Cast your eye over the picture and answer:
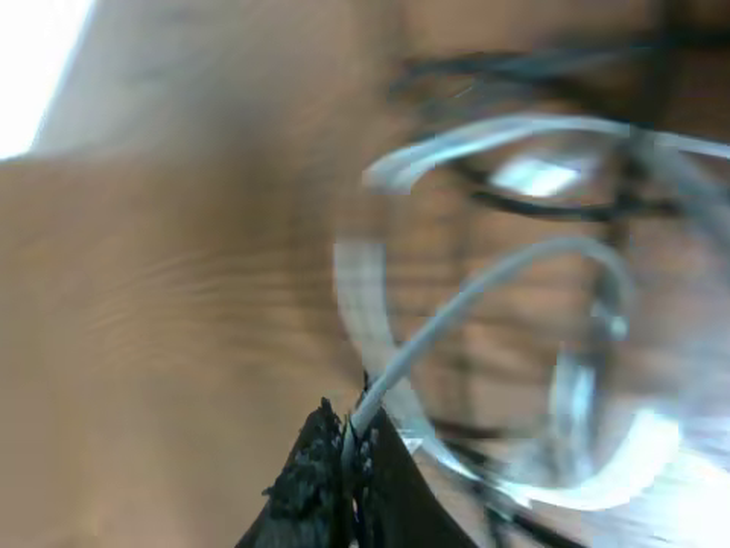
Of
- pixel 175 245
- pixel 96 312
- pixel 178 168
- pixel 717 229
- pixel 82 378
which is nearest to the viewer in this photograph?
pixel 717 229

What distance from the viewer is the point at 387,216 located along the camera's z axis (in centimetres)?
21.8

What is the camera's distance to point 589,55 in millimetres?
151

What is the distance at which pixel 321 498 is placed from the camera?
62mm

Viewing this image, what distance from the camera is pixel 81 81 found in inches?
19.25

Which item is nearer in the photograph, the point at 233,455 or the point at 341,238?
the point at 341,238

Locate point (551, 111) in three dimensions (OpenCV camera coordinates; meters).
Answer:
(0.059, -0.052, 0.161)

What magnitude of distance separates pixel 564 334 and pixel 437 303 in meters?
0.053

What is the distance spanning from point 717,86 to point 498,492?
15.5 cm

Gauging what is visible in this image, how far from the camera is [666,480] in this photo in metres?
0.154

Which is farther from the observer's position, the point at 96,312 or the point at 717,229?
the point at 96,312

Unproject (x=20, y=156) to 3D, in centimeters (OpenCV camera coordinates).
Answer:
(-55.1, -18.9, 74.7)

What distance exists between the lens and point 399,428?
0.233 metres

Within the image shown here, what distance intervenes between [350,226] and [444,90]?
7.7 centimetres

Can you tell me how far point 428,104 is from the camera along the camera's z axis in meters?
0.194

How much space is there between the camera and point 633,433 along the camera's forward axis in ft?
0.522

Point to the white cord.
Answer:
(426, 334)

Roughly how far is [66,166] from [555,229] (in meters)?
0.607
